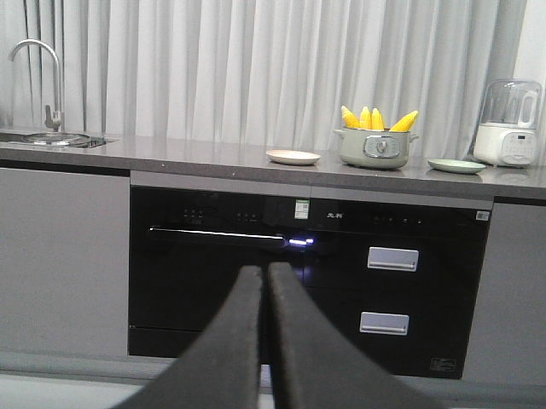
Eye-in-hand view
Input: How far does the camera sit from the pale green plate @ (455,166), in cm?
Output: Depth: 148.1 cm.
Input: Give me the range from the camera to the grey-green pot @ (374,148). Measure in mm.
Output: 1391 mm, roughly.
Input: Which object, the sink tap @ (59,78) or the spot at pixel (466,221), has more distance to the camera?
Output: The sink tap @ (59,78), by depth.
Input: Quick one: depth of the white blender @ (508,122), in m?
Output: It's 1.766 m away.
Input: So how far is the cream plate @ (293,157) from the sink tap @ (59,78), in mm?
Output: Close to 1077 mm.
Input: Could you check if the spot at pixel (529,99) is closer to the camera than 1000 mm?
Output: No
